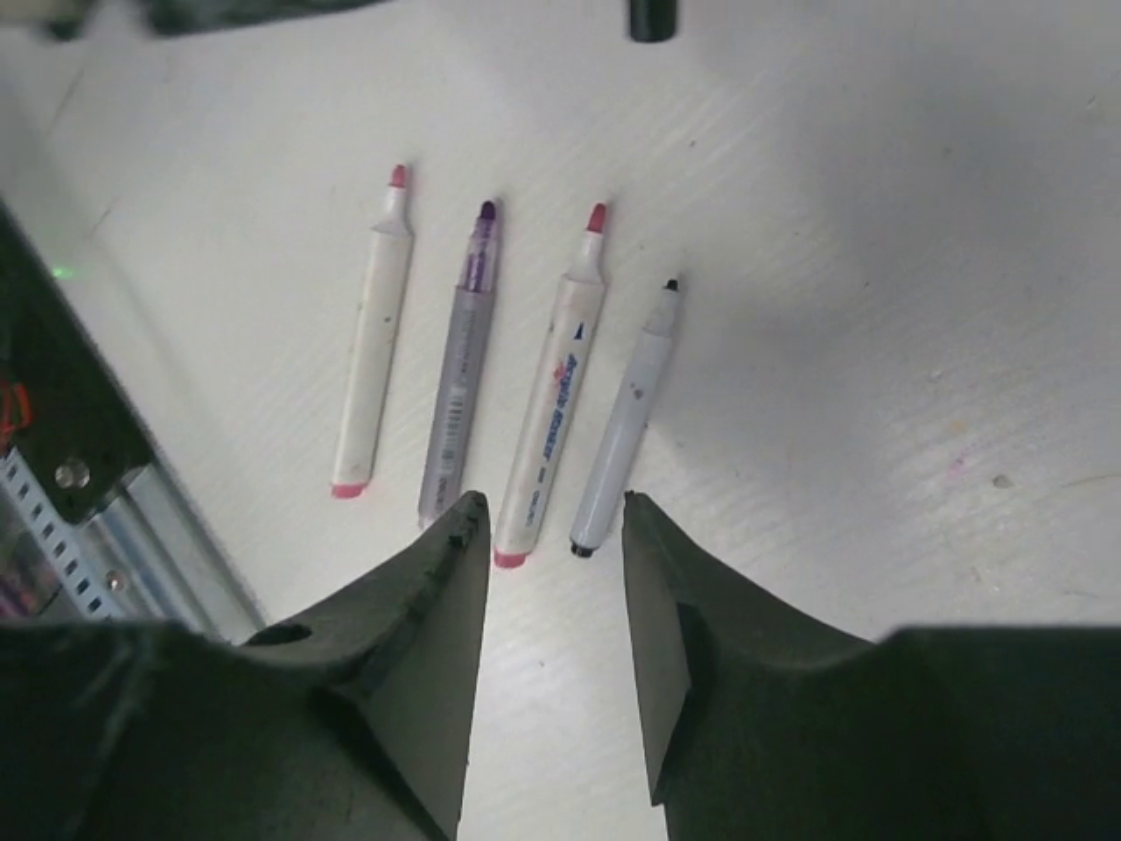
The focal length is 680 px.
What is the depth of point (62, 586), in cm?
34.3
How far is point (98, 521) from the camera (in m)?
0.313
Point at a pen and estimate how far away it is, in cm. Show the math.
Position in the image: (613, 463)
Edge pixels: (581, 557), (675, 281)
Size in pixels = √((675 − 581)² + (557 − 281)²) = 292 px
Real size ≈ 8.5 cm
Distance from the camera = focal length × real size / size in pixels = 680 × 8.5 / 292 = 19.8 cm
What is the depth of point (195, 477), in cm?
27.5
